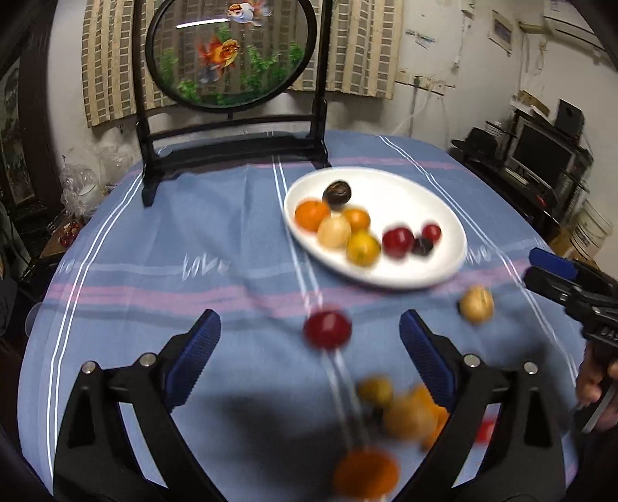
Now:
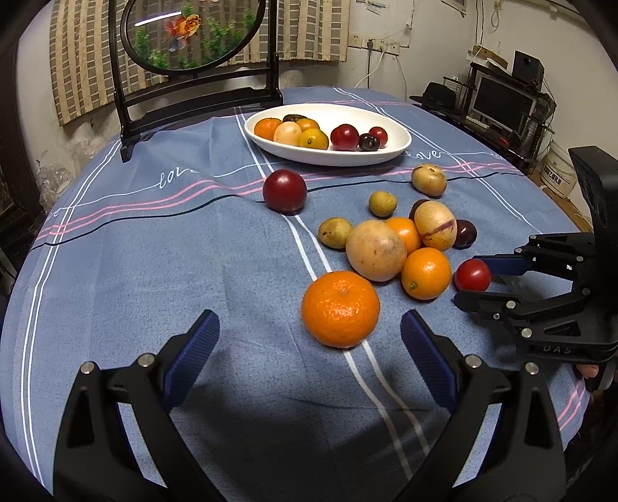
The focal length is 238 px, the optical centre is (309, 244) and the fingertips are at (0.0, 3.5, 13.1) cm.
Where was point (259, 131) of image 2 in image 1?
[301, 219]
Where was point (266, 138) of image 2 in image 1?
[309, 231]
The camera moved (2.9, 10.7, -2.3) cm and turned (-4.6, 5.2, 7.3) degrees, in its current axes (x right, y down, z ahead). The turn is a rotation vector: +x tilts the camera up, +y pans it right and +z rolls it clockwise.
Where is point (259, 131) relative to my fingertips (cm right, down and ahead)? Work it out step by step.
Same point in image 1: (301, 219)
Lens distortion: too large to triangulate
Depth ≈ 29.9 cm
Right of the camera ≈ -6.9 cm
Down from the camera ≈ -15.7 cm
Offset = (right, down, depth) - fingertips = (-6.9, -15.7, 29.9) - (0.0, 3.5, 13.1) = (-6.9, -19.2, 16.8) cm
Between the fingers? no
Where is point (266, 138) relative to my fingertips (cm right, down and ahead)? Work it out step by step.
Same point in image 1: (309, 231)
Lens distortion: too large to triangulate
Depth ≈ 30.1 cm
Right of the camera ≈ -5.8 cm
Down from the camera ≈ -14.7 cm
Offset = (right, down, depth) - fingertips = (-5.8, -14.7, 30.1) - (0.0, 3.5, 13.1) = (-5.8, -18.2, 17.0) cm
Between the fingers? no
